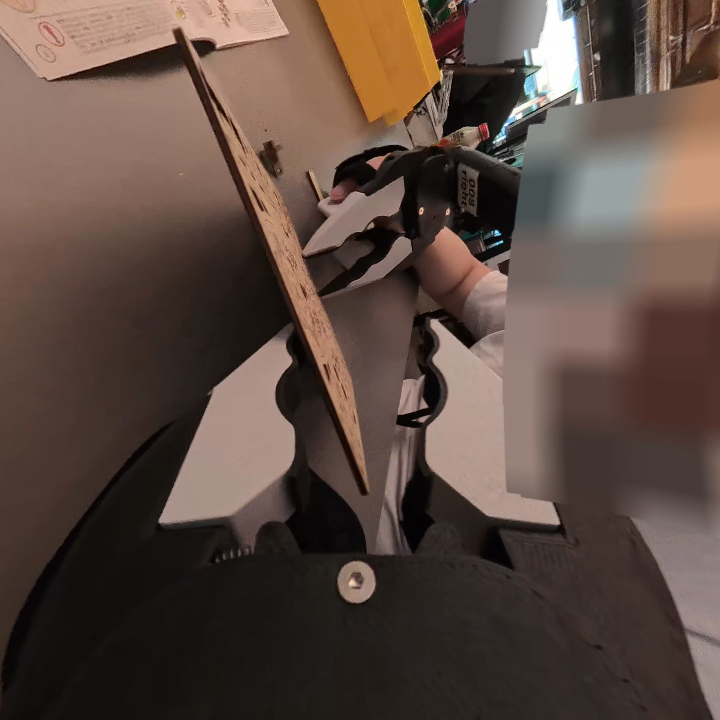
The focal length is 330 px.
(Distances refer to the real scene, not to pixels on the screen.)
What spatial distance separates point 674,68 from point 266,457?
23.783 ft

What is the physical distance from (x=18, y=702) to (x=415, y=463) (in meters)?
0.067

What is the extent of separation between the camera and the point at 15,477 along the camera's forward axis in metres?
0.115

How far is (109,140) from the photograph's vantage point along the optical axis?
16.3cm

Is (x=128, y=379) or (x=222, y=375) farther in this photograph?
(x=222, y=375)

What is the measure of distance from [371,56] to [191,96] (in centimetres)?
36.4

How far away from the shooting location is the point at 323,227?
9.63 inches

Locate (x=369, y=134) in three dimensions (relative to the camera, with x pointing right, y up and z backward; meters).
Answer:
(0.015, 0.350, -0.500)

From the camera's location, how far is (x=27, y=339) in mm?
124

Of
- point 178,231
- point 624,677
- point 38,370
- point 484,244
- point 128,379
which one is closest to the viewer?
point 624,677

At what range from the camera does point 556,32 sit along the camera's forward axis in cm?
472.9

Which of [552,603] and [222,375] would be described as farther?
[222,375]

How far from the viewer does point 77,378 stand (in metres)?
0.135

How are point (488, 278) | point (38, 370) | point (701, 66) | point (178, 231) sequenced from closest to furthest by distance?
point (38, 370) < point (178, 231) < point (488, 278) < point (701, 66)

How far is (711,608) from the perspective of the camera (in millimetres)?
249

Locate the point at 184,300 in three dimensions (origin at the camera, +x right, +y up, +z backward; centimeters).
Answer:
(-9.5, 3.3, -18.1)

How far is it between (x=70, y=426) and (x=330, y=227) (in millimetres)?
190

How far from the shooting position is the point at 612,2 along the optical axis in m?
4.325

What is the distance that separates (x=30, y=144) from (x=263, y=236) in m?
0.115

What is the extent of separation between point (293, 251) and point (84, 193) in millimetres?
94

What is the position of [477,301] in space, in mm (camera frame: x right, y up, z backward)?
(185, 94, -515)

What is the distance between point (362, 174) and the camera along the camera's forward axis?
10.96 inches

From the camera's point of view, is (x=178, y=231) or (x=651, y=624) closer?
(x=651, y=624)
